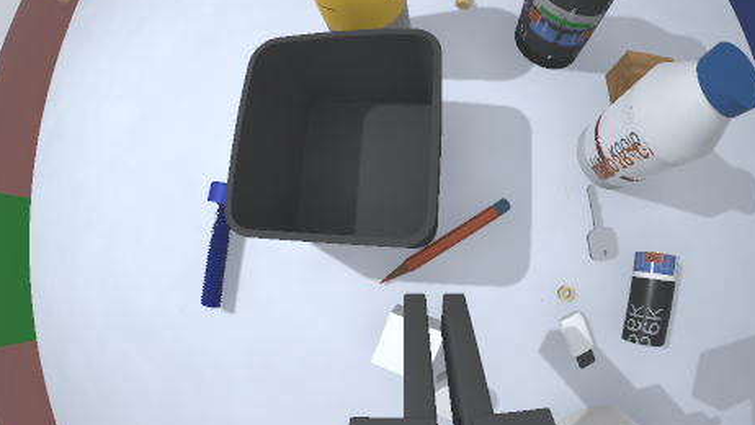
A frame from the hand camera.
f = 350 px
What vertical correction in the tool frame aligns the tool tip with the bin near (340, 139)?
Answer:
Up: 1.4 in.
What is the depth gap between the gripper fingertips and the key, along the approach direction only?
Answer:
Approximately 4.0 in.
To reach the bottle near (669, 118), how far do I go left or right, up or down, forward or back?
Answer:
Right: 4.3 in, then up: 2.7 in, then forward: 1.3 in.
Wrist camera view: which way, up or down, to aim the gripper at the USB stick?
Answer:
Down.
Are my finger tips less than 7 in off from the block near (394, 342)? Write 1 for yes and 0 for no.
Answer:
1
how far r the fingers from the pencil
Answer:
Approximately 4.3 in.
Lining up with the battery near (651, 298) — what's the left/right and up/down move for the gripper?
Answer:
Right: 5.8 in, then down: 1.7 in.
